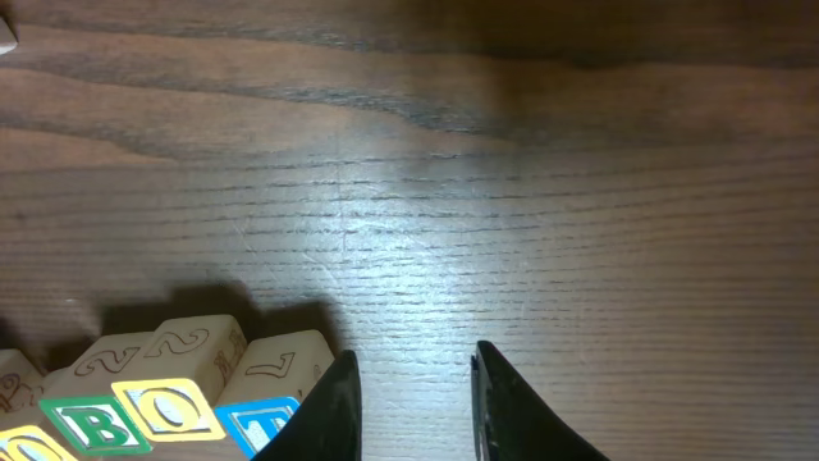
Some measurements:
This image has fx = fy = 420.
Measured from the fingertips, the yellow-faced cube at x=169, y=386 is 83 mm away.
